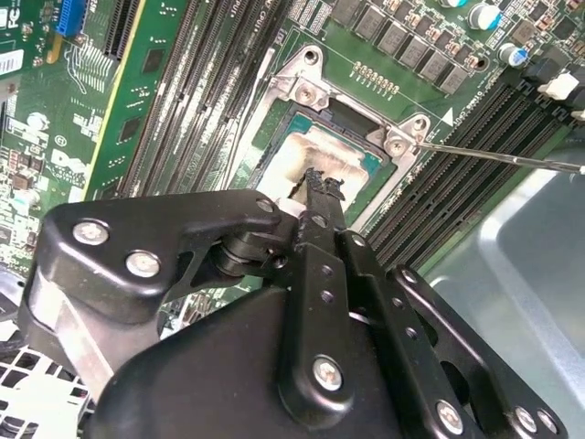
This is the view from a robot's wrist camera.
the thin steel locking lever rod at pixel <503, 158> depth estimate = 11.7 centimeters
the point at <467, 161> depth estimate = 16.7 centimeters
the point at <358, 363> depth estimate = 7.7 centimeters
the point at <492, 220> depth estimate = 18.5 centimeters
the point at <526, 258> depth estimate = 16.2 centimeters
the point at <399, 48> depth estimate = 14.1 centimeters
